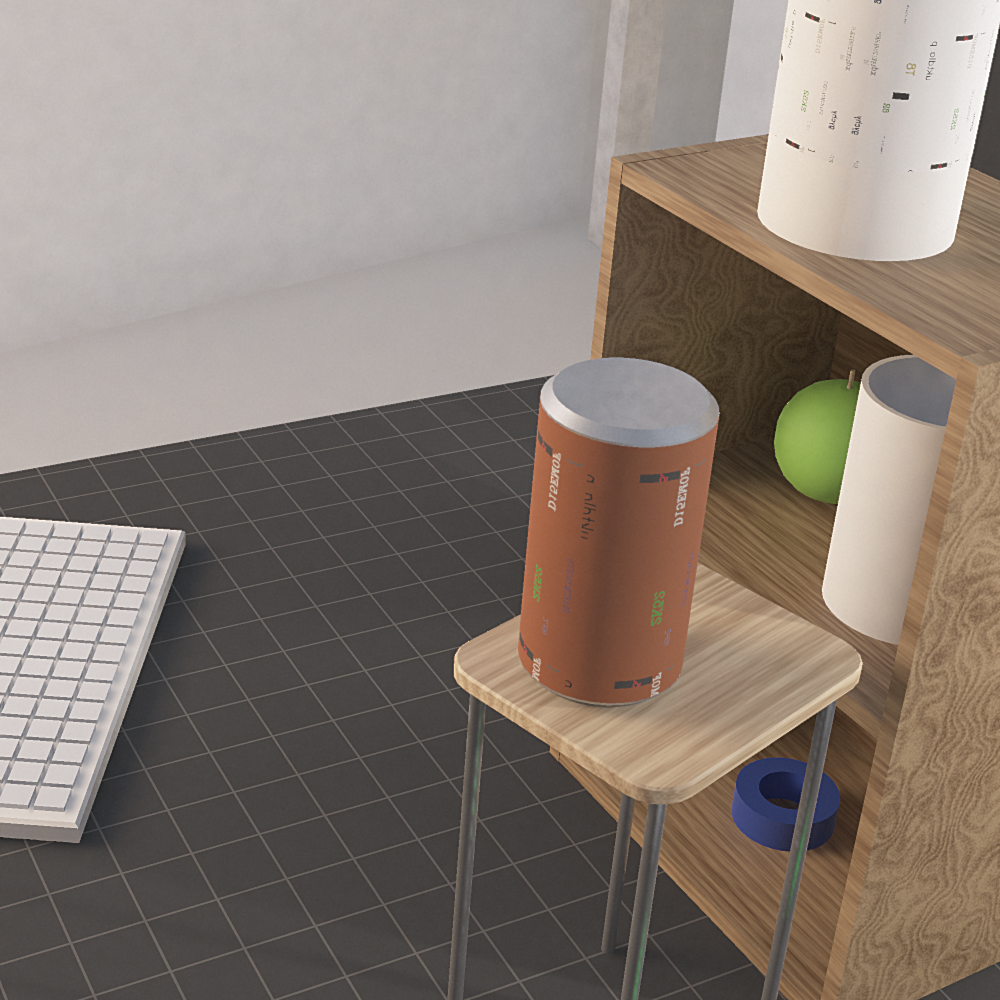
farther of the can @ 615,529 and the spot at pixel 601,793:
The spot at pixel 601,793.
camera range to the spot at pixel 606,831:
982 millimetres.
the can @ 615,529 to the spot at pixel 606,831 dist:
376 millimetres.
